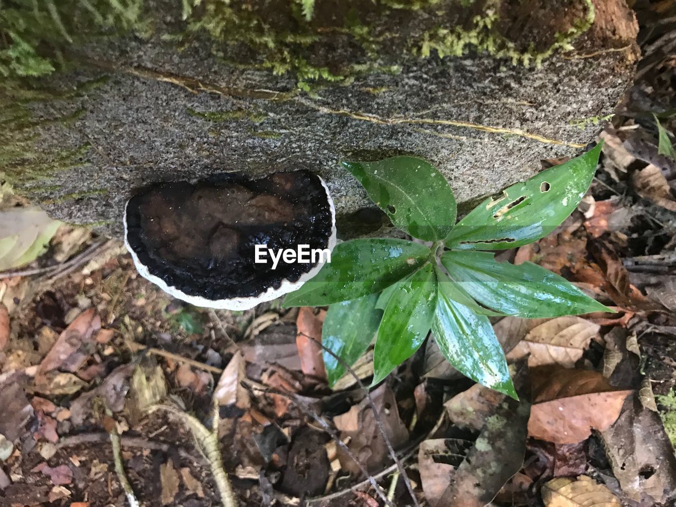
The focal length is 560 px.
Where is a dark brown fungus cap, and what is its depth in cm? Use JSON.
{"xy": [228, 236], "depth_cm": 31.1}
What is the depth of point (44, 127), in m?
0.279
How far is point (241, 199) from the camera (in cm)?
31.4
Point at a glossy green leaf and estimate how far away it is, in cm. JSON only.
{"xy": [517, 286], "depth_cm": 33.8}
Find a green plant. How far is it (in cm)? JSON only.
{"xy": [446, 269], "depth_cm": 35.1}
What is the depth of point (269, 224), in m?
0.313
